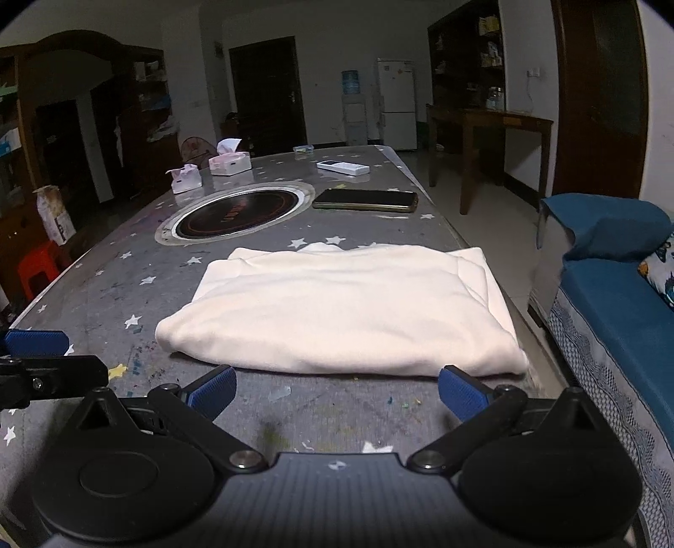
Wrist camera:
Between the white remote near (343, 167) and the dark flat phone near (365, 199), the one that comes first in depth is the dark flat phone.
Between the spot at (129, 384) and the round dark cooktop near (238, 215), the one that comes first in depth is the spot at (129, 384).
Between the spot at (247, 128) and the spot at (296, 329), the one that comes first in depth is the spot at (296, 329).
Between the spot at (207, 401) and the spot at (307, 41), the one that comes first in depth is the spot at (207, 401).
Between the spot at (111, 217) and the spot at (576, 189), the one that comes first in depth is the spot at (576, 189).
In the real scene, the spot at (247, 128) and the round dark cooktop near (238, 215) are separated by 4640 mm, point to point.
